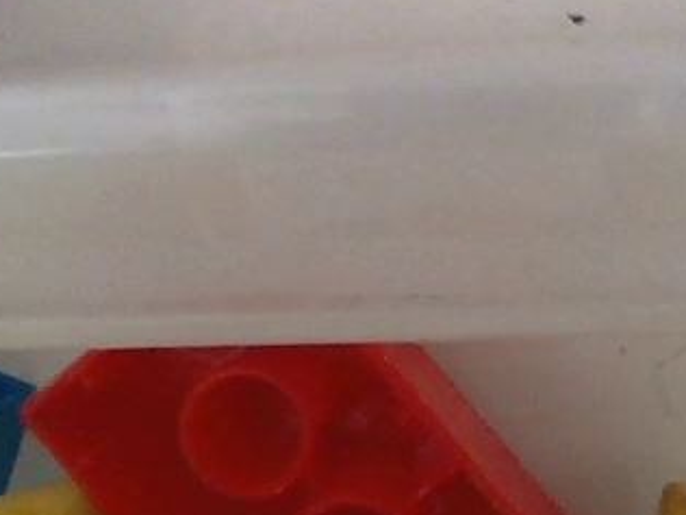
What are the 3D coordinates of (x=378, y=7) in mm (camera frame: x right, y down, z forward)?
(4, -28, 95)

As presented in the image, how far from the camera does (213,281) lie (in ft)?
0.21

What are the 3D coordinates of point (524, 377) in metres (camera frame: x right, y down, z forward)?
(0.021, 0.014, 0.100)

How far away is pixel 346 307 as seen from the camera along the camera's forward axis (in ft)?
0.22

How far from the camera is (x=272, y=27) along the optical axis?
9.7 cm

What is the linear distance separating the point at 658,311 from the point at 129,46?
67 mm

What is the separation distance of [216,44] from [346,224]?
1.87 inches

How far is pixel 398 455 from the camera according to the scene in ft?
0.26

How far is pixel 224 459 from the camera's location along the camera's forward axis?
0.266 ft

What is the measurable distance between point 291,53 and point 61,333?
0.04 m

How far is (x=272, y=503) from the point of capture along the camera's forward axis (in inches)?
3.20

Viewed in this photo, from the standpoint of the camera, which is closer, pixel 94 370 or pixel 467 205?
pixel 467 205

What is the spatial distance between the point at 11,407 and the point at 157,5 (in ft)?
0.16

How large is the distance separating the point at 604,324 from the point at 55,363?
2.74 inches

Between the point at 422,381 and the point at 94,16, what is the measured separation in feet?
0.19

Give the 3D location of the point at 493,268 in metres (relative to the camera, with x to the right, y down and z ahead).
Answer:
(0.011, 0.001, 0.062)

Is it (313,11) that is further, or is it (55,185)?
(313,11)

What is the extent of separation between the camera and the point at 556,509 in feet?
0.32

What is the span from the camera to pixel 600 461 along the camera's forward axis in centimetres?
10.0

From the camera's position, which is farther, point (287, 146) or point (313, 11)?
point (313, 11)

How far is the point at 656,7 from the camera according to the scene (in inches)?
3.56
